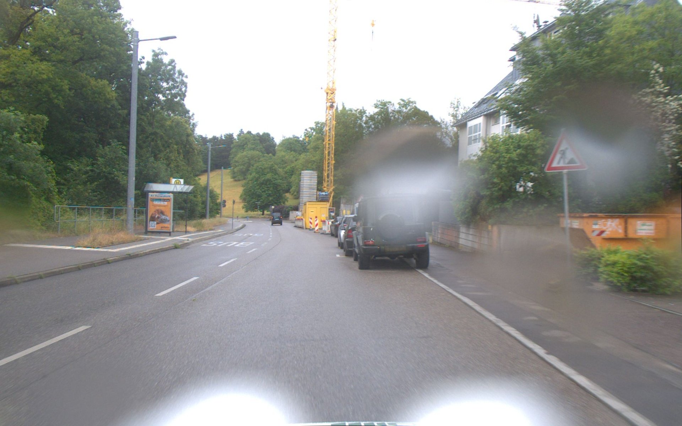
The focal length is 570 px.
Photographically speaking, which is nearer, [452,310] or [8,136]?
[452,310]

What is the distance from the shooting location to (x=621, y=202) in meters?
19.4

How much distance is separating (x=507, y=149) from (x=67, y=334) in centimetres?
1374

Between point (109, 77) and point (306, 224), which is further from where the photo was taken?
point (306, 224)

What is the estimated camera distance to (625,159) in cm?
1959

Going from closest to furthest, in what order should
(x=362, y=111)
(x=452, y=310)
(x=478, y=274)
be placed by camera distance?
(x=452, y=310)
(x=478, y=274)
(x=362, y=111)

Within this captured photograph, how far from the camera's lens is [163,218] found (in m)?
31.5

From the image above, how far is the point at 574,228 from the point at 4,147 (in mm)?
23157

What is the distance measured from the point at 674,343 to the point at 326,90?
6886 cm

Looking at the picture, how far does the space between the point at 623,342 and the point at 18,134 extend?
26.1m

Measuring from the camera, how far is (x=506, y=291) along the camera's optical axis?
440 inches

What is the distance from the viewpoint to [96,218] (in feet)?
99.9

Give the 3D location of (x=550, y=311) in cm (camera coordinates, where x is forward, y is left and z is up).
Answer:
(862, -306, -146)

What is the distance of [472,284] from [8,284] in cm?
962

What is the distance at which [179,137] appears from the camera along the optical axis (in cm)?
5031

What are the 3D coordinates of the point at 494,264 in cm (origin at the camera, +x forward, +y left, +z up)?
(1633, -420, -149)

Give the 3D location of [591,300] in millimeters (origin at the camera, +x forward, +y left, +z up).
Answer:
(9717, -4158, -1472)

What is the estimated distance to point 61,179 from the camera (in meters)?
32.9

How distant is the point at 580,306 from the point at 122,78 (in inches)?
1638

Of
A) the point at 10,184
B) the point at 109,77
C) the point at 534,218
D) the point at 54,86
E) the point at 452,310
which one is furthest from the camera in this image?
the point at 109,77

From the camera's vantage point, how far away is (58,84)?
35131mm

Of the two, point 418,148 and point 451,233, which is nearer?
point 451,233

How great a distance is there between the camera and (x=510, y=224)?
1846 centimetres
